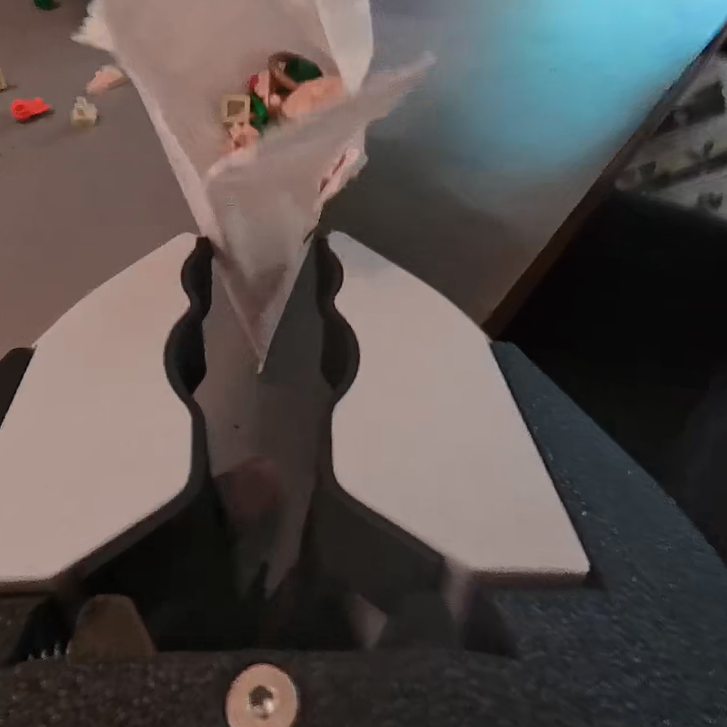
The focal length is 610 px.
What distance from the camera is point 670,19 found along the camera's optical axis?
27.5 cm

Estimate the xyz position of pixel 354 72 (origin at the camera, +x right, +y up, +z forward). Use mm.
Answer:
(-2, 58, 114)

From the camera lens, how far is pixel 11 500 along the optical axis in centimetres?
6.8

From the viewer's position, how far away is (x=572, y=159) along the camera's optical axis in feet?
0.709

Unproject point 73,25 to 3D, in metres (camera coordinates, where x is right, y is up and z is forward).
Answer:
(-0.139, 0.164, 0.254)

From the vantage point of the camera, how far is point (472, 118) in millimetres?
227

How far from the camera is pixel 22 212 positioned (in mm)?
184

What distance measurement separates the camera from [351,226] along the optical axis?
0.191 metres

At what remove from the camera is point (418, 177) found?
20.6 centimetres

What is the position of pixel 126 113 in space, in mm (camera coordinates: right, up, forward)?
(-94, 100, 218)

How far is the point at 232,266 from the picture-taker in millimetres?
121

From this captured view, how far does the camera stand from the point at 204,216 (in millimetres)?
112
